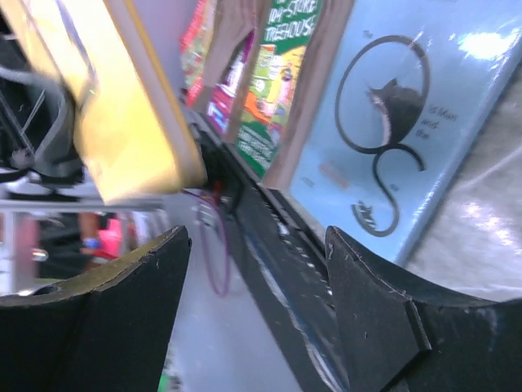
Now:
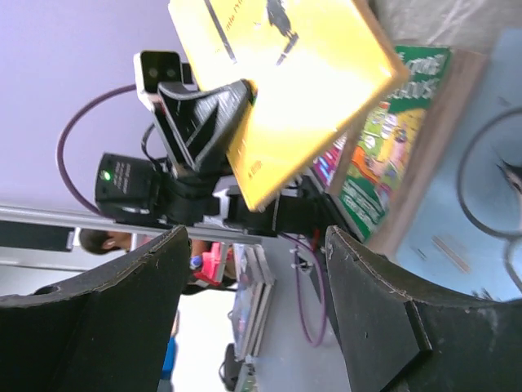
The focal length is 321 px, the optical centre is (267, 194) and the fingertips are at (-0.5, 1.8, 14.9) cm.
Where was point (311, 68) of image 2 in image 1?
out of view
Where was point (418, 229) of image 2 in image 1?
[306, 160]
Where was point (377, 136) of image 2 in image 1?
[265, 79]
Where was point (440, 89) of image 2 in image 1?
[316, 25]
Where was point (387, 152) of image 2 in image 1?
[275, 92]
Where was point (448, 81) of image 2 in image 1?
[322, 17]
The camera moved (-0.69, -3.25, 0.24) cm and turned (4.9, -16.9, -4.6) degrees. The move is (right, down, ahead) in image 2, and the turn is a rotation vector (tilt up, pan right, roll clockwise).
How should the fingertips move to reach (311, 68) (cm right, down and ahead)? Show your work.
Same point in image 1: out of view, so can't triangulate
Estimated depth ~ 17.0 cm
Right of the camera = (x - centre x) * depth / focal length = (311 - 267) * 17.0 / 321 = 2.3 cm
Down from the camera = (y - centre y) * depth / focal length = (68 - 194) * 17.0 / 321 = -6.7 cm
Offset = (right, down, depth) - fingertips = (2.3, -6.7, 17.0) - (-0.5, 1.8, 14.9) = (2.8, -8.5, 2.1) cm
Would the fingertips close on that exact spot? no
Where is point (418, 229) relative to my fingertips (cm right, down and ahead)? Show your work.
Same point in image 1: (306, 160)
Lens distortion: small
With the camera's turn undone = (306, 160) rotated by (-4.9, 16.9, 4.6) degrees = (410, 194)
Shift in y = 194 - 229 = -35 px
Pixels from centre = 194 - 194 = 0 px
Depth = (focal length * move down - pixels from centre * move ahead) / shift = (321 * (-3.25) - 0 * 0.24) / (-35) = (-1043.25 - 0) / (-35) = -1043.25 / (-35) = 29.8 cm
Right of the camera = (x - centre x) * depth / focal length = (418 - 267) * 29.8 / 321 = 14.0 cm
Down from the camera = (y - centre y) * depth / focal length = (229 - 194) * 29.8 / 321 = 3.2 cm
Offset = (right, down, depth) - fingertips = (14.0, 3.2, 29.8) - (-0.5, 1.8, 14.9) = (14.5, 1.4, 14.9) cm
Would the fingertips close on that exact spot? no
